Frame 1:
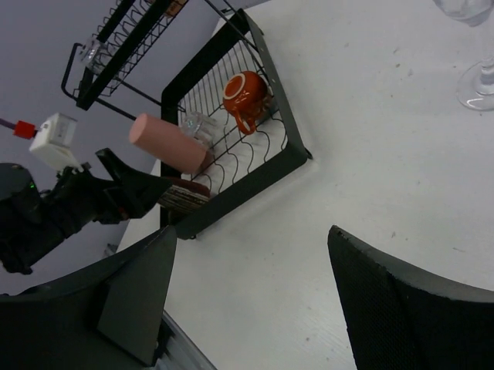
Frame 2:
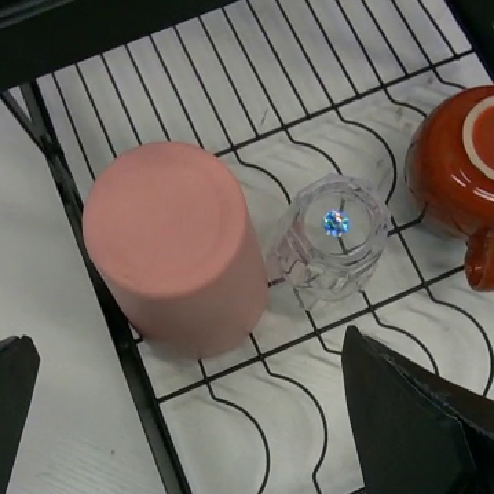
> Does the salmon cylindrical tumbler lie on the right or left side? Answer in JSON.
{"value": "left"}
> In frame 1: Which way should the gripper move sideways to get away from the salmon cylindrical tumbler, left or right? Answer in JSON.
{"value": "right"}
